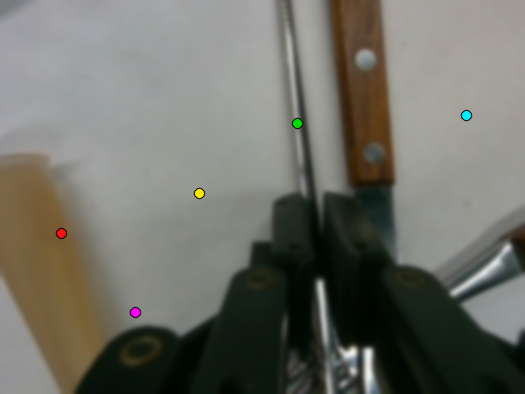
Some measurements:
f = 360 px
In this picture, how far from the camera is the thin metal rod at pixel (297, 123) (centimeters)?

Estimated at 11.1 cm.

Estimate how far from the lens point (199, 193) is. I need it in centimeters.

Depth: 10.9 cm.

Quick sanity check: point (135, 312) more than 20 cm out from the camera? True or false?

False

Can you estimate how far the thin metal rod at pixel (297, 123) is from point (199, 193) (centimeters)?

It's about 3.7 cm.

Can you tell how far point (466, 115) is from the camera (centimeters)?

I'd estimate 11.5 cm.

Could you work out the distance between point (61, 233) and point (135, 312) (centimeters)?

approx 3.1 cm

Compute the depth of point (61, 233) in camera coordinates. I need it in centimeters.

9.9 cm from the camera.

